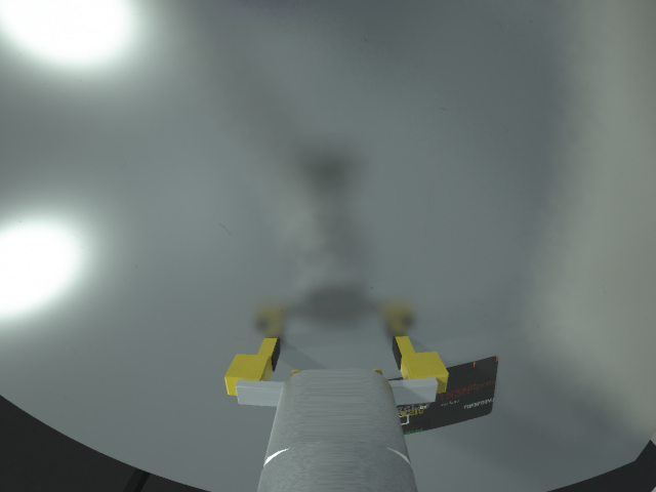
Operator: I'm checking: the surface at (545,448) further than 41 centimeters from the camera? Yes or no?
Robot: no
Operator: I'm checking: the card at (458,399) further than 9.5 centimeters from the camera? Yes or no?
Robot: yes
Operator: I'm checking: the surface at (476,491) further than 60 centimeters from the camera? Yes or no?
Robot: no
